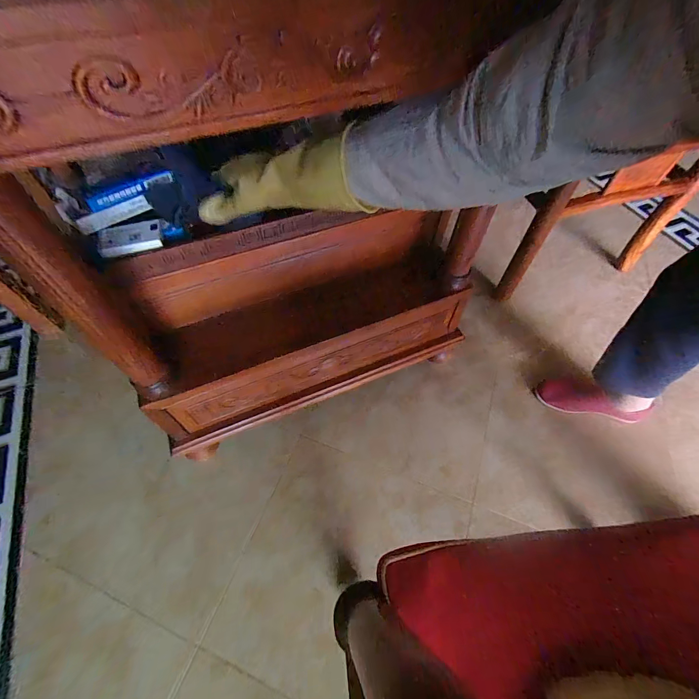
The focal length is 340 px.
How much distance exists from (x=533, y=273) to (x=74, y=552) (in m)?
1.350

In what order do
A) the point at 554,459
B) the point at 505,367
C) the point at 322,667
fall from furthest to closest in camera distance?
the point at 505,367, the point at 554,459, the point at 322,667

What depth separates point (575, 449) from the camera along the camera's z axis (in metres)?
0.777

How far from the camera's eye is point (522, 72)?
0.598 feet

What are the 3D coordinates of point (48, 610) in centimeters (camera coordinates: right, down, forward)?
(-55.0, 47.7, 61.6)

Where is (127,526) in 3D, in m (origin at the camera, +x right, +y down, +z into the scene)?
(-0.431, 0.345, 0.656)

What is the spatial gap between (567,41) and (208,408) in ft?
2.088

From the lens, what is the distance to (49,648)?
0.598 m

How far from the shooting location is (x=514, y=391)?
84.2cm

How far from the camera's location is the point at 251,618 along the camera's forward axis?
1.936 feet

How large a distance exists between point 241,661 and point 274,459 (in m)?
0.337

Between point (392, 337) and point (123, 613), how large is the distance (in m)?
0.721

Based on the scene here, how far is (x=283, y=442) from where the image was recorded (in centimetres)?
77.9

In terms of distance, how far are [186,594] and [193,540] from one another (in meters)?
0.084

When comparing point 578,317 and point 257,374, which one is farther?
point 578,317

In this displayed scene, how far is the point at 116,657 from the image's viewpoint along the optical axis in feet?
1.952

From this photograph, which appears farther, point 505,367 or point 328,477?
point 505,367

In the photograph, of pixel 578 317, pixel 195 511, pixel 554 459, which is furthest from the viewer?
pixel 578 317

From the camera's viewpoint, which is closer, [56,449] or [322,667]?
[322,667]

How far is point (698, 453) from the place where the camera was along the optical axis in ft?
2.536

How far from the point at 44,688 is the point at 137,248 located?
760 mm

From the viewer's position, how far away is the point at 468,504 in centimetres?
70.2

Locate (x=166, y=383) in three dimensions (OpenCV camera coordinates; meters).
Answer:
(-0.293, 0.055, 0.540)
